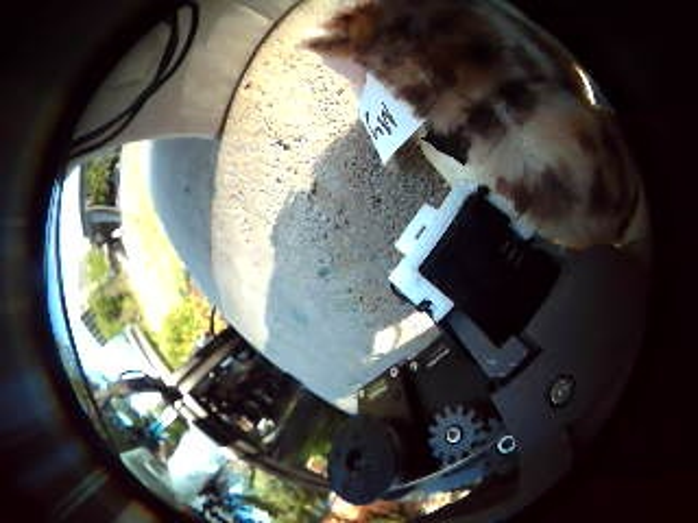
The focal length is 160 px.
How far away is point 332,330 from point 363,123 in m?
0.146

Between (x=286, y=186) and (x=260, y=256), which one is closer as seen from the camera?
(x=286, y=186)

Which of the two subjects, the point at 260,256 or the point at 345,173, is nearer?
the point at 345,173

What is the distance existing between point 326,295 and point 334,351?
0.230 feet

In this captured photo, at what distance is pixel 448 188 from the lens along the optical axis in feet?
0.224

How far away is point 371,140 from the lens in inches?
2.78

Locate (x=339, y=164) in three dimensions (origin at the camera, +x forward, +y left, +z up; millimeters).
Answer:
(80, 5, 49)

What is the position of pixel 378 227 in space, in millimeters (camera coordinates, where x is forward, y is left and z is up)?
(88, -16, 16)

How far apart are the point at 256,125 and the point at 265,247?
0.090 m

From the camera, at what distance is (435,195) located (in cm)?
7.2

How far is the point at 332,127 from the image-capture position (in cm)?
7.3

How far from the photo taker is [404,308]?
0.335 ft

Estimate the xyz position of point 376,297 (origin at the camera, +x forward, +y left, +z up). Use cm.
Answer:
(10.6, -1.8, -2.6)

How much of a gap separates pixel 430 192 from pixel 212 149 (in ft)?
0.570

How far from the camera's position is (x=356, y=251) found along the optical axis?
0.097 m

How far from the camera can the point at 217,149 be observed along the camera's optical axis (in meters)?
0.099

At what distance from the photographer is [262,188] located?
100 millimetres

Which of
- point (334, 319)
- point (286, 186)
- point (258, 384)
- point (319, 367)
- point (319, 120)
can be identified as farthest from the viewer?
point (258, 384)

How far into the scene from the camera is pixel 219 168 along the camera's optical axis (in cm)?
10.6

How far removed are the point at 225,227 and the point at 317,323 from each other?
12.2 cm

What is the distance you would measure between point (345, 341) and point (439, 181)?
0.135 meters

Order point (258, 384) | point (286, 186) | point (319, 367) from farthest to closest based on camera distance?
point (258, 384) → point (319, 367) → point (286, 186)

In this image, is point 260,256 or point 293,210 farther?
point 260,256
